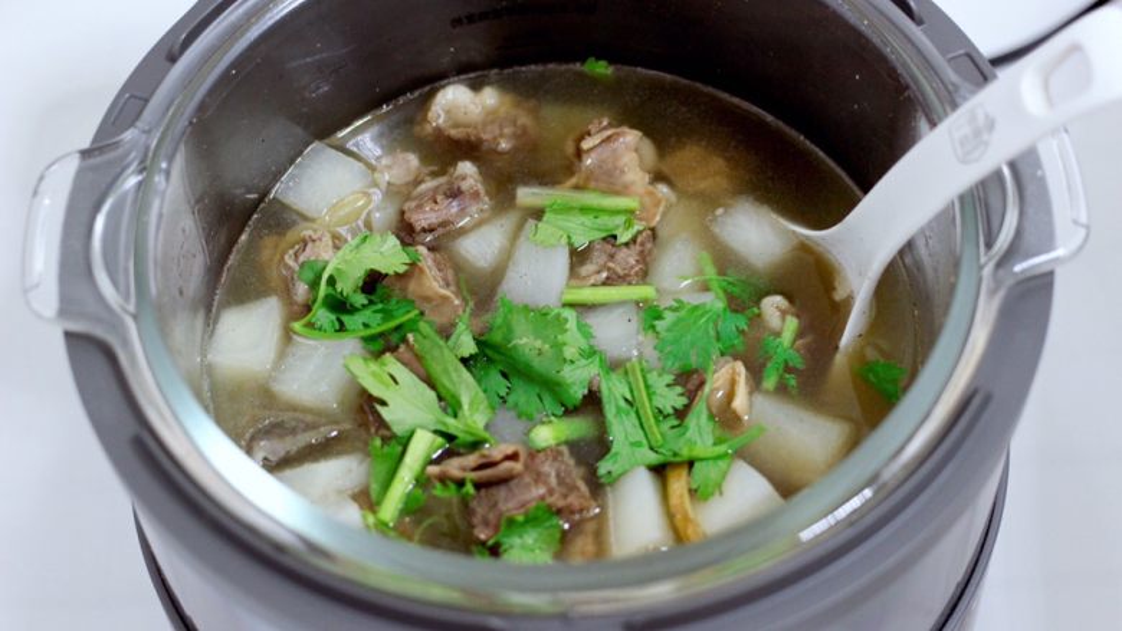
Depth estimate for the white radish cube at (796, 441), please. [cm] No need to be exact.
65

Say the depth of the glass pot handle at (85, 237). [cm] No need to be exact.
61

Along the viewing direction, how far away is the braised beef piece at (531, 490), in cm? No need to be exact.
63

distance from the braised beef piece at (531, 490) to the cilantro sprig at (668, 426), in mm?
49

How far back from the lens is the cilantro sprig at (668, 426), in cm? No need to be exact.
65

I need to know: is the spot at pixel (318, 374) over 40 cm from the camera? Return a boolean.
true

